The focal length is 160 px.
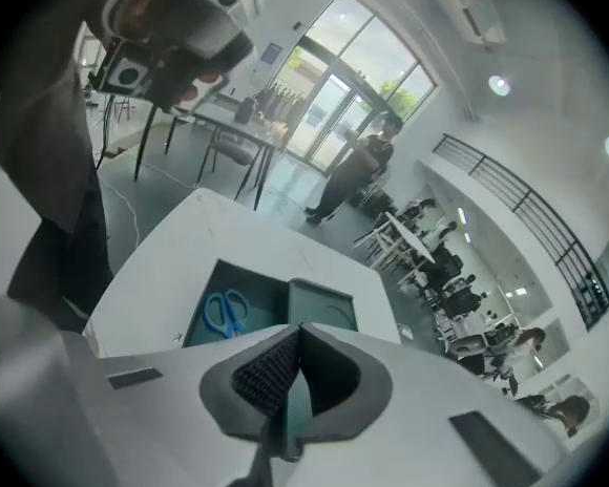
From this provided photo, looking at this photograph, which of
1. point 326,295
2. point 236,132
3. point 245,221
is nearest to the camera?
point 326,295

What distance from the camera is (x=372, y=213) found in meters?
4.572

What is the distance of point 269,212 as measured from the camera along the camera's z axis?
191.9cm

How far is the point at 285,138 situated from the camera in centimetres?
319.7

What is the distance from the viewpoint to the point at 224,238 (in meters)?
0.318

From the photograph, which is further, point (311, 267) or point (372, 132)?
point (372, 132)

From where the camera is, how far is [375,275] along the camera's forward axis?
1.926ft

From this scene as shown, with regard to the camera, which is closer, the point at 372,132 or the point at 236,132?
the point at 236,132

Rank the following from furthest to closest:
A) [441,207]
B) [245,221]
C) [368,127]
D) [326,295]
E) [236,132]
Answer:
1. [441,207]
2. [368,127]
3. [236,132]
4. [245,221]
5. [326,295]

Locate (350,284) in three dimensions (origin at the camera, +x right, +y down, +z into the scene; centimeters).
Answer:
(13.8, 12.5, 46.1)

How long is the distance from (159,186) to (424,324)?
13.845 ft

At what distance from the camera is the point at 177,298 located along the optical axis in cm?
19.9

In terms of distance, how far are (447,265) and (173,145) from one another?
520.0cm

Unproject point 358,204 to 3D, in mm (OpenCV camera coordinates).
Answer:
(1566, -1142, 4413)

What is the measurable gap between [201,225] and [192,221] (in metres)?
0.019

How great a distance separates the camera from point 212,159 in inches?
78.01

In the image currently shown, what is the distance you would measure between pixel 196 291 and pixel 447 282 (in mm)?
4109

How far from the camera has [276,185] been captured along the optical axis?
2508mm

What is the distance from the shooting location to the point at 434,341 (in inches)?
80.91

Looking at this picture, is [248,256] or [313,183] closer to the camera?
[248,256]

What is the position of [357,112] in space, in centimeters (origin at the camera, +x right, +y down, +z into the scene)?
(135.6, -332.3, 327.6)

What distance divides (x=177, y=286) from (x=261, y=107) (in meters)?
3.746

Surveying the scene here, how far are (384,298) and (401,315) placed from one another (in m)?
2.065
